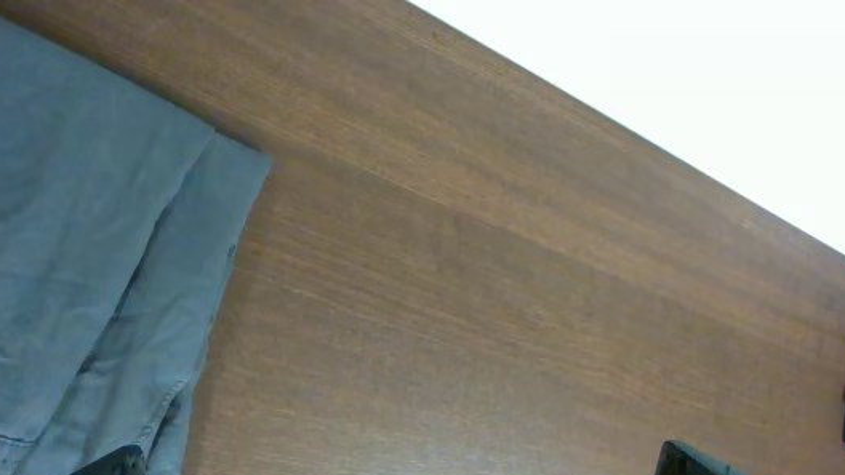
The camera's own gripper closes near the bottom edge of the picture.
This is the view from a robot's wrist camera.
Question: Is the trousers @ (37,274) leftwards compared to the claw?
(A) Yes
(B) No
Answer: (A) Yes

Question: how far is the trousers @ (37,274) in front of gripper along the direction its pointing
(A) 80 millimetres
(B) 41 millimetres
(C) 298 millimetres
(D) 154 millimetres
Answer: (D) 154 millimetres

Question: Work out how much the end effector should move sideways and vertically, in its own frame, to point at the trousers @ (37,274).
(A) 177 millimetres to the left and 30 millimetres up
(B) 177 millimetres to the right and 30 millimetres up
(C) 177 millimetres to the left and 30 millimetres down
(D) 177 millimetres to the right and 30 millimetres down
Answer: (C) 177 millimetres to the left and 30 millimetres down

